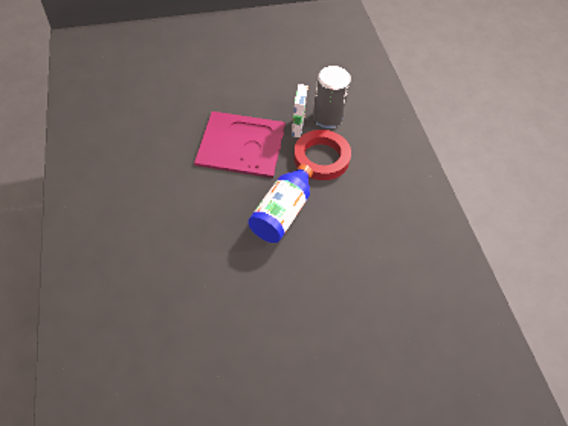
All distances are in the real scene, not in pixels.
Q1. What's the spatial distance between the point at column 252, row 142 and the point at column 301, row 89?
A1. 15 centimetres.

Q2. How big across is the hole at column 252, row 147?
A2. 4 centimetres.

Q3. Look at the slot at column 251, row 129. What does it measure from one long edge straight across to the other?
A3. 4 centimetres.

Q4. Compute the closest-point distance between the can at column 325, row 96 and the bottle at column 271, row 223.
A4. 14 centimetres.

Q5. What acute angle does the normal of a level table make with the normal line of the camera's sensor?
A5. 34 degrees.

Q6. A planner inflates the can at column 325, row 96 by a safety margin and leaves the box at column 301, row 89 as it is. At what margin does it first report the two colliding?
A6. 2 centimetres.

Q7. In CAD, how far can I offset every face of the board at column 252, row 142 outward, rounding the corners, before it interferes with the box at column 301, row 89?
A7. 2 centimetres.

